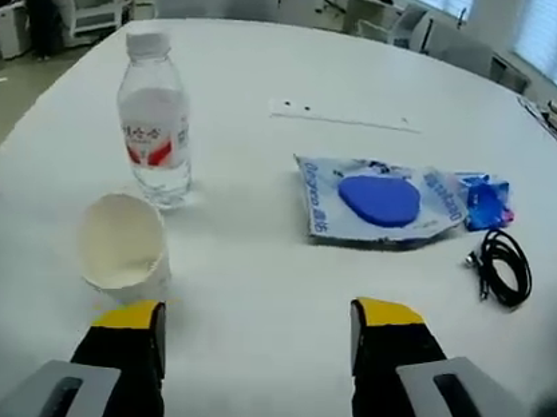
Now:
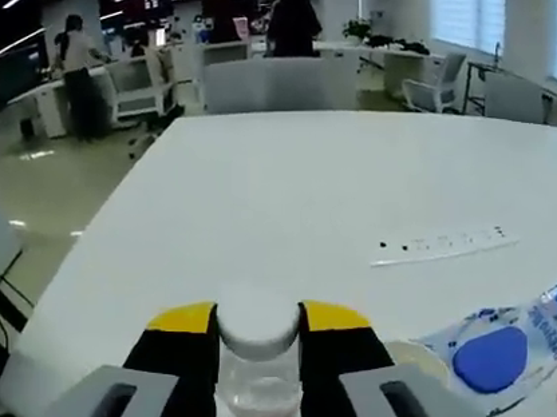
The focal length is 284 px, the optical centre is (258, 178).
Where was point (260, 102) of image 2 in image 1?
[209, 10]
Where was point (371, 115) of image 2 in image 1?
[313, 31]
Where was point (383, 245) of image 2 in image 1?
[288, 103]
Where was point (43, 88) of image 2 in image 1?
[3, 10]
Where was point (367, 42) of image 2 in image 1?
out of view
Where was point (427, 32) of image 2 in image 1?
out of view
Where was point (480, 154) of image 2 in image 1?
[405, 73]
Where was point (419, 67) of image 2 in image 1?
[379, 13]
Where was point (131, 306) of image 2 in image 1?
[72, 135]
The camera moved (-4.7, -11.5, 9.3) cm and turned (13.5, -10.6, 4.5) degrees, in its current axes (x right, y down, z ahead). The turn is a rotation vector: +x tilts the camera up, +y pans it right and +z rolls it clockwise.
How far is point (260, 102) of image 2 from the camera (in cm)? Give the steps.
Same point in image 1: (209, 10)
Lens distortion: too large to triangulate
Estimated depth ≈ 94.7 cm
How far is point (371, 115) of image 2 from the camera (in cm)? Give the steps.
Same point in image 1: (313, 31)
Lens distortion: too large to triangulate
Estimated depth ≈ 80.6 cm
